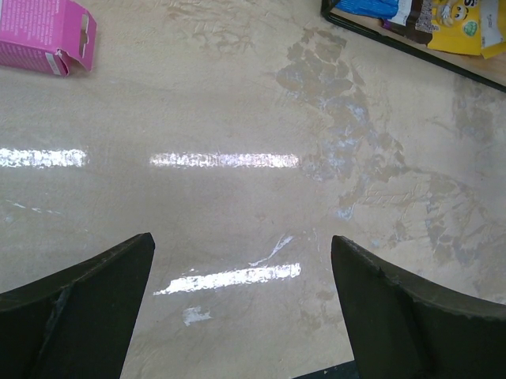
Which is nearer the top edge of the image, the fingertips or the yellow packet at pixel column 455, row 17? the yellow packet at pixel column 455, row 17
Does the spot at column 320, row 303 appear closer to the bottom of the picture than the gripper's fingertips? yes
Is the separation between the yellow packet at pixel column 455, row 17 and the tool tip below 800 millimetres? yes
